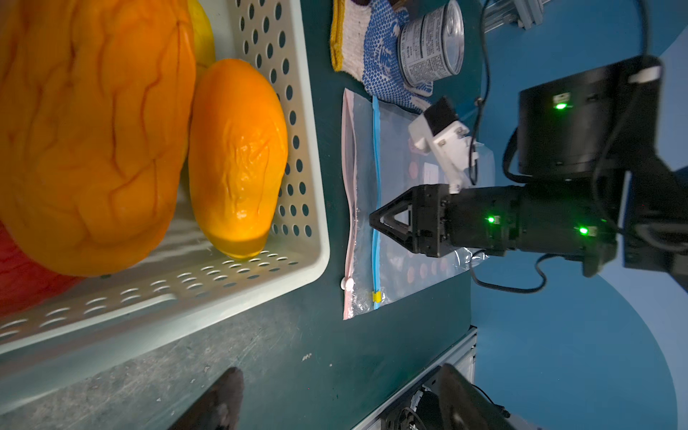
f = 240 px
Prompt: Were the photo printed and hung upside down on a wall, which of the white slider at [347, 283] or the knitted glove at [372, 48] would be seen nearer the ceiling? Format: JSON
Response: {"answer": "the white slider"}

Prompt: A curtain is raised over the photo from its bottom edge. Which of the white slider at [347, 283] or the knitted glove at [372, 48] gets covered first? Format: JSON
Response: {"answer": "the white slider"}

